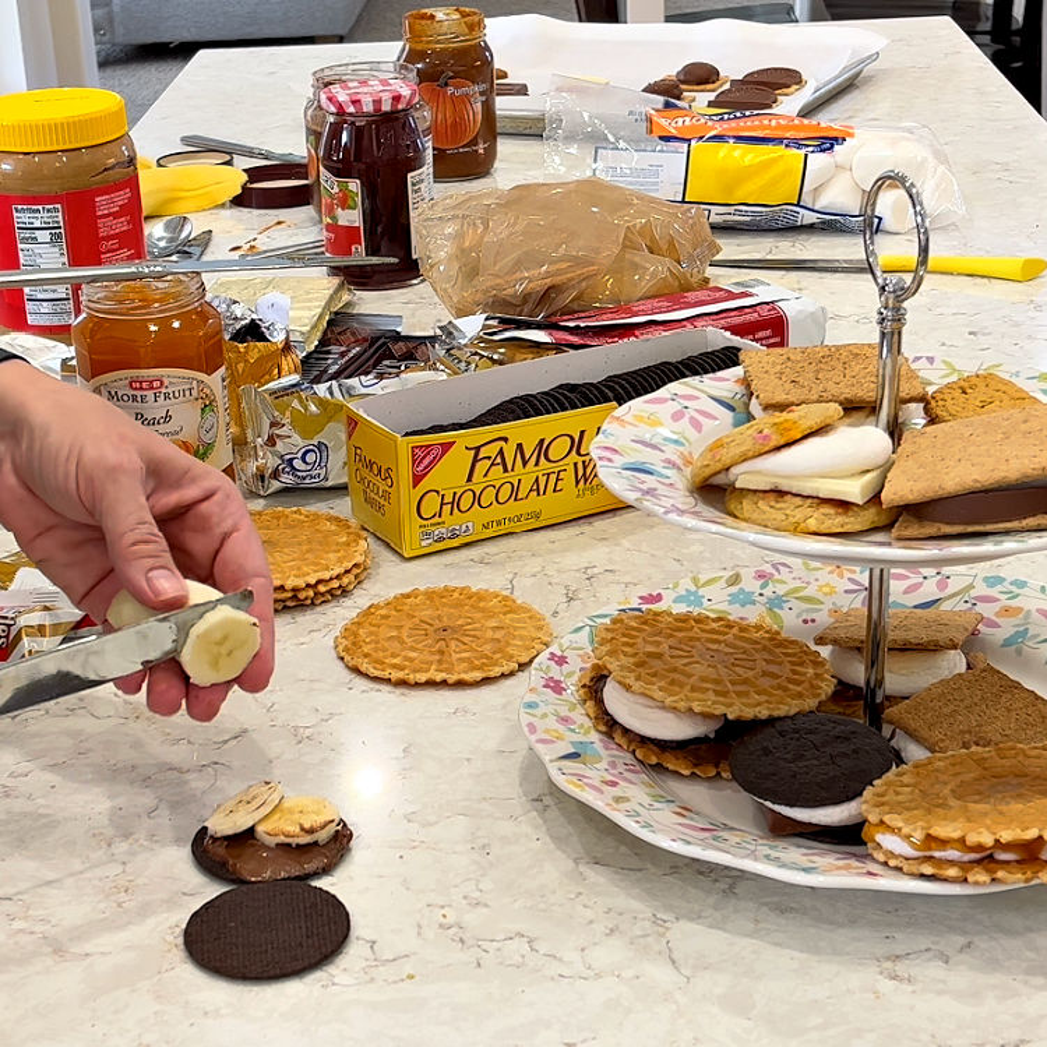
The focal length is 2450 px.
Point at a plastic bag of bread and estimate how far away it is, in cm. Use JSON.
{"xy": [560, 249], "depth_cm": 152.9}
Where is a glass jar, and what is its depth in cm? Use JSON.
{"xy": [373, 176], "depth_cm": 159.9}
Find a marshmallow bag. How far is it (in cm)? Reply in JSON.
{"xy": [747, 162], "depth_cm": 177.1}
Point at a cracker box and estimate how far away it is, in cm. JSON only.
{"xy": [490, 457], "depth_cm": 132.6}
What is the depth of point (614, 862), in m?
1.105
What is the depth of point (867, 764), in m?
1.092
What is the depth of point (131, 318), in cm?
130.3
